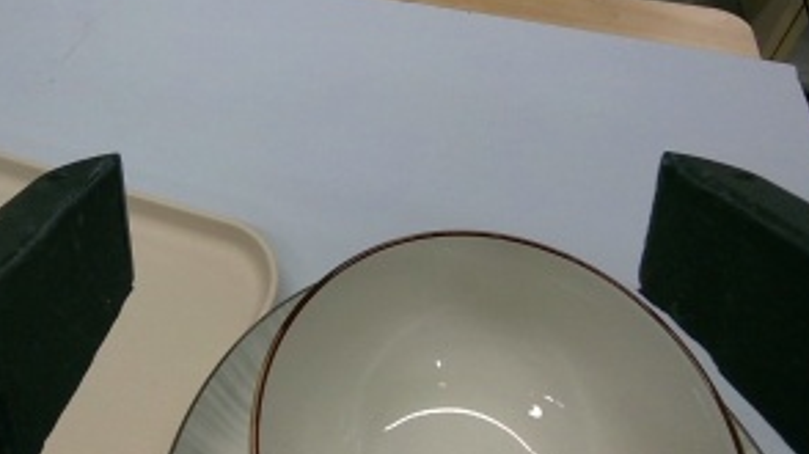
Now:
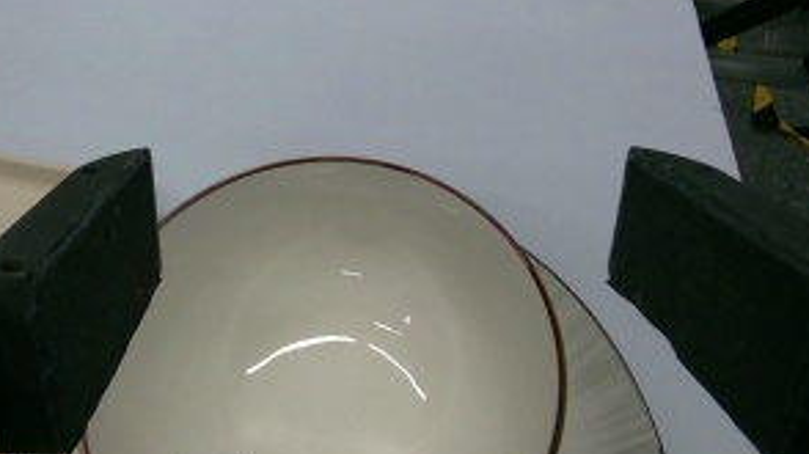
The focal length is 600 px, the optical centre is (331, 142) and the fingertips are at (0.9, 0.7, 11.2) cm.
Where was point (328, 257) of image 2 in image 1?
[461, 327]
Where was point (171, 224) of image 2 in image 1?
[315, 295]
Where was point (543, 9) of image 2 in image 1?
[649, 91]
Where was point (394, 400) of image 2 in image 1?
out of view
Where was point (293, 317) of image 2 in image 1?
[419, 384]
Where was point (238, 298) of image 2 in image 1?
[372, 361]
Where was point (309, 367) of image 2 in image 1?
[435, 436]
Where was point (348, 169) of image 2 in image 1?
[480, 243]
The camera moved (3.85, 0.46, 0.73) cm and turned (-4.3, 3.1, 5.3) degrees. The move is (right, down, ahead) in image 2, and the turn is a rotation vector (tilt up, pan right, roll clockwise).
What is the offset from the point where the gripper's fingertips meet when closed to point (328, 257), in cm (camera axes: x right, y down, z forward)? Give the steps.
Same point in image 1: (461, 327)
Lens distortion: small
Corrected for the turn = (461, 327) rotated by (4.3, -3.1, -5.3) degrees = (439, 266)
Disparity in x = 439 - 328 = 111 px
Pixels from centre = 439 - 331 = 108 px
Depth = (focal length × move right - pixels from centre × move ahead) / disparity = (600 × 3.85 - 108 × 0.73) / 111 = (2310 - 78.84) / 111 = 2231.16 / 111 = 20.1 cm
Right of the camera = (x - centre x) × depth / focal length = (328 - 331) × 20.1 / 600 = -0.1 cm
Down from the camera = (y - centre y) × depth / focal length = (257 - 142) × 20.1 / 600 = 3.9 cm
Offset = (right, down, depth) - fingertips = (-0.1, 3.9, 20.1) - (0.9, 0.7, 11.2) = (-1.0, 3.2, 8.9) cm
Would closing now pinch that exact spot? no
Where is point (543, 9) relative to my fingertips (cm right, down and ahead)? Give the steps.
Same point in image 1: (649, 91)
Lens distortion: small
Corrected for the turn = (649, 91) rotated by (4.3, -3.1, -5.3) degrees = (604, 20)
Disparity in x = 604 - 543 = 61 px
Pixels from centre = 604 - 331 = 273 px
Depth = (focal length × move right - pixels from centre × move ahead) / disparity = (600 × 3.85 - 273 × 0.73) / 61 = (2310 - 199.29) / 61 = 2110.71 / 61 = 34.6 cm
Right of the camera = (x - centre x) × depth / focal length = (543 - 331) × 34.6 / 600 = 12.2 cm
Down from the camera = (y - centre y) × depth / focal length = (9 - 142) × 34.6 / 600 = -7.7 cm
Offset = (right, down, depth) - fingertips = (12.2, -7.7, 34.6) - (0.9, 0.7, 11.2) = (11.3, -8.4, 23.4) cm
Would closing now pinch that exact spot? no
